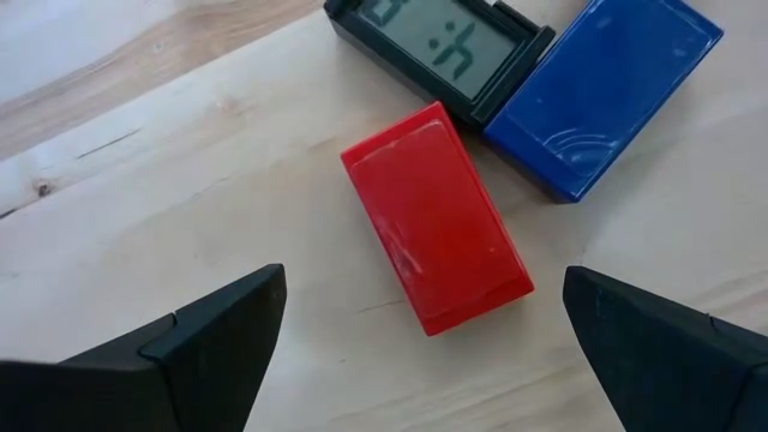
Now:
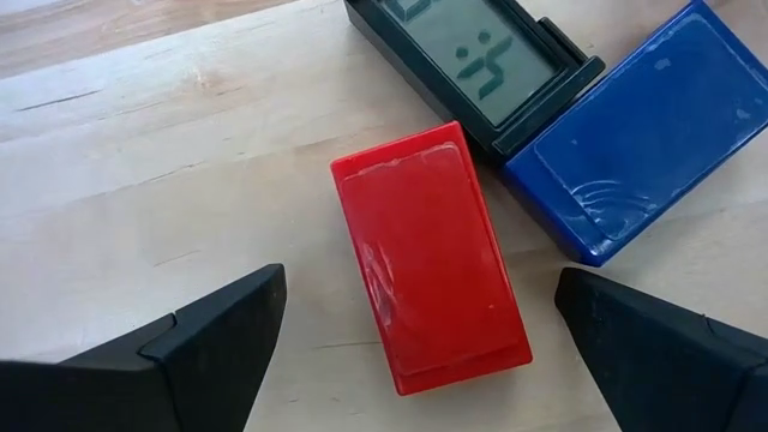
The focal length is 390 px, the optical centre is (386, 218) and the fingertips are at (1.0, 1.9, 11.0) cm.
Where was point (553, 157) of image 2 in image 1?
[523, 117]
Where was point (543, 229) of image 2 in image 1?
[526, 179]
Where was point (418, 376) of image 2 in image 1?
[440, 317]
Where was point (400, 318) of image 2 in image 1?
[418, 272]
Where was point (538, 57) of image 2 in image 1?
[498, 35]
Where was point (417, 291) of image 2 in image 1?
[428, 247]
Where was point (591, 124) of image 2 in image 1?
[551, 83]
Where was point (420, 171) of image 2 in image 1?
[415, 147]
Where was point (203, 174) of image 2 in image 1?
[236, 184]
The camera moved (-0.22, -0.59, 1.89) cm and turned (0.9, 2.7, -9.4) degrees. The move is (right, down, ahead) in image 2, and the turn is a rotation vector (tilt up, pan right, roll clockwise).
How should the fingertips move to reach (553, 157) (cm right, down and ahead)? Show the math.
Match in image 1: (523, 117)
Lens distortion: small
Without the rotation = (523, 117) rotated by (-0.9, -2.7, 9.4) degrees = (516, 147)
Parallax in x = 516 − 553 = -37 px
Pixels from centre = 516 − 386 = 130 px
Depth = (focal length × move right − pixels from centre × move ahead) ÷ parallax = (390 × (-0.22) − 130 × 1.89) ÷ (-37) = (-85.8 − 245.7) ÷ (-37) = -331.5 ÷ (-37) = 9.0 cm
Right of the camera = (x − centre x) × depth ÷ focal length = (553 − 386) × 9.0 ÷ 390 = 3.9 cm
Down from the camera = (y − centre y) × depth ÷ focal length = (157 − 218) × 9.0 ÷ 390 = -1.4 cm
From the fingertips = (right, down, depth) − fingertips = (3.9, -1.4, 9.0) − (1.0, 1.9, 11.0) = (2.9, -3.3, -2.0) cm
Between the fingers? no
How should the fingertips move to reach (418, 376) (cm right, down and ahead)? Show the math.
Match in image 1: (440, 317)
Lens distortion: small
Without the rotation = (440, 317) rotated by (-0.9, -2.7, 9.4) degrees = (404, 329)
Parallax in y = 329 − 376 = -47 px
Pixels from centre = 329 − 218 = 111 px
Depth = (focal length × move down − pixels from centre × move ahead) ÷ parallax = (390 × (-0.59) − 111 × 1.89) ÷ (-47) = (-230.1 − 209.79) ÷ (-47) = -439.89 ÷ (-47) = 9.4 cm
Right of the camera = (x − centre x) × depth ÷ focal length = (418 − 386) × 9.4 ÷ 390 = 0.8 cm
Down from the camera = (y − centre y) × depth ÷ focal length = (376 − 218) × 9.4 ÷ 390 = 3.8 cm
From the fingertips = (right, down, depth) − fingertips = (0.8, 3.8, 9.4) − (1.0, 1.9, 11.0) = (-0.2, 1.9, -1.6) cm
Between the fingers? maybe
